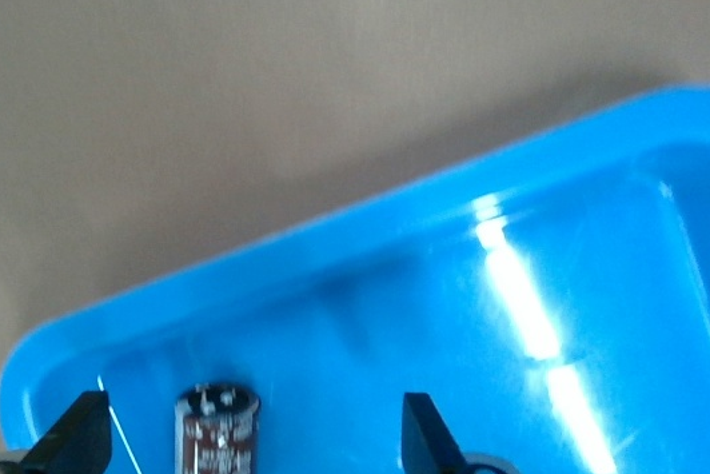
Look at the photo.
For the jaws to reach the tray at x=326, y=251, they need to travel 21 mm to the right, 56 mm up and 9 mm back.
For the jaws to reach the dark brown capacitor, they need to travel 15 mm to the left, 18 mm down and 10 mm forward.
